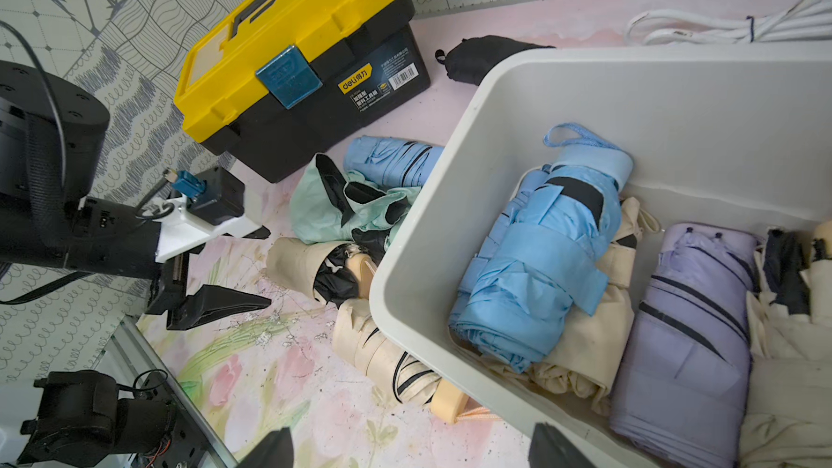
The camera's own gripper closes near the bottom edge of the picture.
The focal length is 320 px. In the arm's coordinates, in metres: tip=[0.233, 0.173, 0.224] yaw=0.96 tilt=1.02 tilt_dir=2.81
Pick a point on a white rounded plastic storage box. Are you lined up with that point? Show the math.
White rounded plastic storage box: pixel (432, 186)
Spot straight below the gripper: (512, 447)
Gap right in the picture: about -0.011 m
Gap up in the picture: about 0.148 m
Picture right, in the arm's axes = (cos(yaw), sin(yaw)) = (cos(0.96), sin(0.96)) = (0.574, 0.819)
Picture up, in the arm's axes = (-sin(yaw), cos(yaw)) = (-0.819, 0.574)
Move = gap right * picture right + gap up * picture up = -0.011 * (0.574, 0.819) + 0.148 * (-0.819, 0.574) = (-0.128, 0.076) m
New position = tip + move = (0.233, 0.173) + (-0.128, 0.076) = (0.105, 0.249) m
Length of the move = sqrt((-0.128)^2 + 0.076^2) = 0.149 m
Lined up (within 0.02 m)? 0.149 >= 0.02, so no
